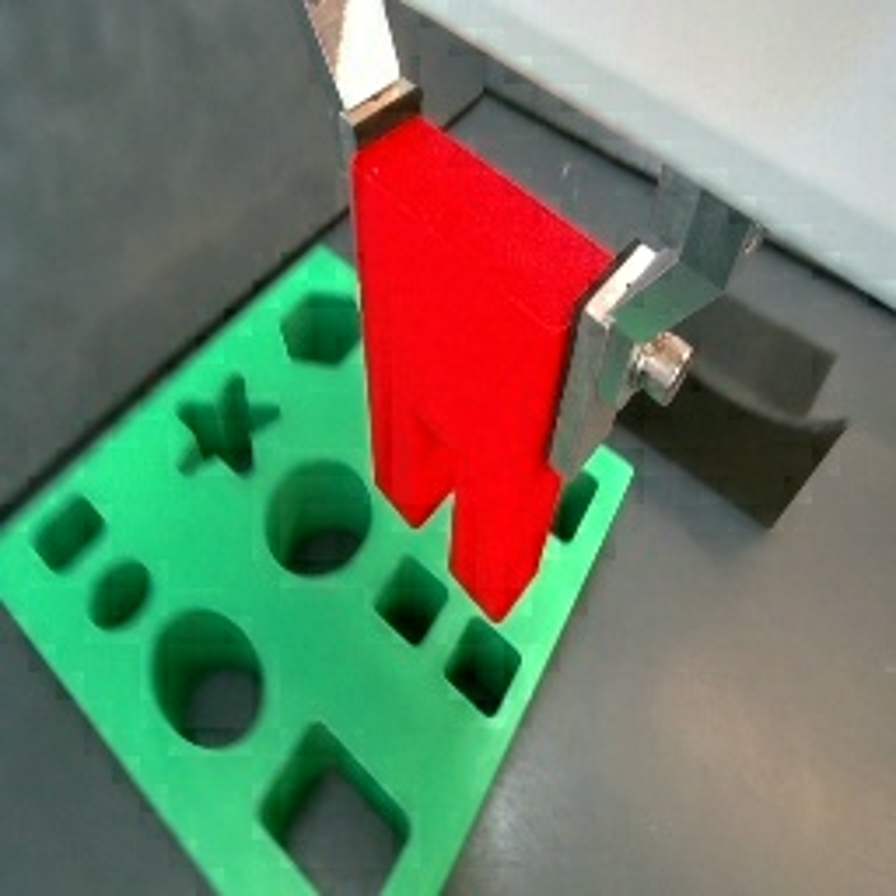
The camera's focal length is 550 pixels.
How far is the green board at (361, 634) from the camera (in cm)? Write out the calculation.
Actual size ≈ 23.0 cm
Endpoints: (96, 446), (510, 740)
Apparent size = √((510 - 96)² + (740 - 446)²) = 508 px
Distance from the camera = focal length · actual size / apparent size = 550 · 23.0 / 508 = 24.9 cm
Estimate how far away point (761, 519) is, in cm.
34.0
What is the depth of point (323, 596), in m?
0.25
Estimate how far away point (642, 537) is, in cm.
33.2
